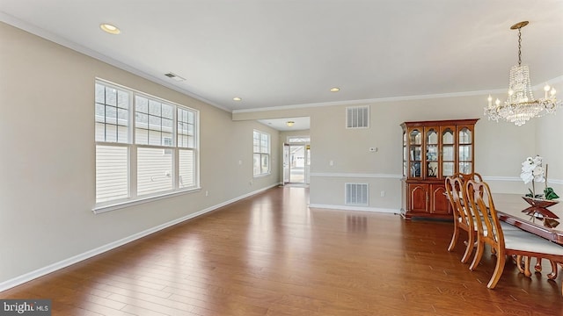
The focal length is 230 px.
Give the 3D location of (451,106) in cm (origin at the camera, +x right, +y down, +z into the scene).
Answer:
(359, -108, 475)

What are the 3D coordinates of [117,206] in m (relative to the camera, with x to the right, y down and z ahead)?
(-2.34, 0.70, 3.22)

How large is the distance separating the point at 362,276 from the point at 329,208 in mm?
3162

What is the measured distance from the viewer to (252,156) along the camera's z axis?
7.64 meters

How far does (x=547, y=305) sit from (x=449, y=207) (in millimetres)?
2630

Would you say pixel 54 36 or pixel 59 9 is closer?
pixel 59 9

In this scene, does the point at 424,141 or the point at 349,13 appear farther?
the point at 424,141

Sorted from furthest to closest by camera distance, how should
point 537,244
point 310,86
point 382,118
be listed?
point 382,118
point 310,86
point 537,244

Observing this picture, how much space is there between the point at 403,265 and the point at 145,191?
393cm

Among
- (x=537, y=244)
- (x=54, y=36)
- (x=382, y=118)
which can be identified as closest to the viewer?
(x=537, y=244)

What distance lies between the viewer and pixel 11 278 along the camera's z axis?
2.22 metres

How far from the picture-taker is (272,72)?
3555 millimetres

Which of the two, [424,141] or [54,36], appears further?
[424,141]

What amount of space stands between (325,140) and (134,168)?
4041 mm

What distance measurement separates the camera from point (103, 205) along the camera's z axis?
10.1ft

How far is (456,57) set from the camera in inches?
119

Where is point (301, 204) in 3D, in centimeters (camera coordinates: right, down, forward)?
(53, 125, 601)

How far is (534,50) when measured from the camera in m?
2.84

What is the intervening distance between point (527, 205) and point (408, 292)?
1.84m

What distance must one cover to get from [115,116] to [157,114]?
2.54 ft

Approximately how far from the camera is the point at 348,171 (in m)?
5.46

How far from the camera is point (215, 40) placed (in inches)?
102

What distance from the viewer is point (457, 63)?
323cm
